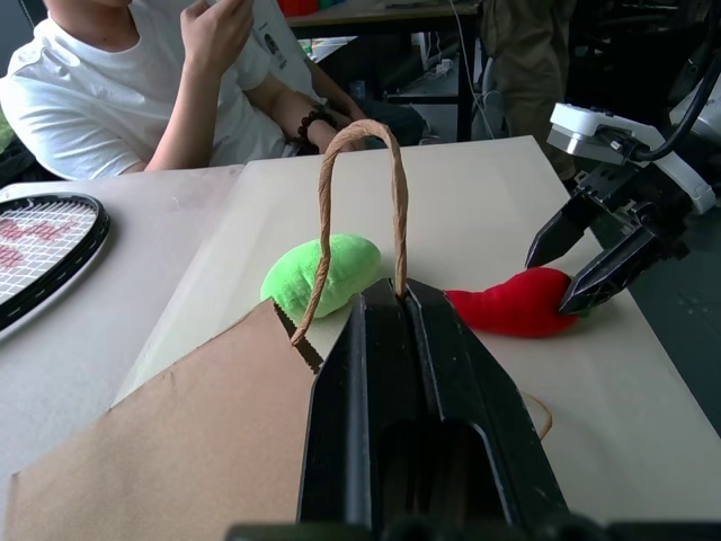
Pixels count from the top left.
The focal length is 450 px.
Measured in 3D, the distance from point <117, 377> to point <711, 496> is 14 inches.
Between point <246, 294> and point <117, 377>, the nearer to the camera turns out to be point <117, 377>.
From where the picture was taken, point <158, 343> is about 13 inches away.
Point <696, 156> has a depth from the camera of 10 inches.
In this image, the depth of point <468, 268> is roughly 14 inches.
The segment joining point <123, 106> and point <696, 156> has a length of 29 inches.
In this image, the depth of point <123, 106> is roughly 27 inches.
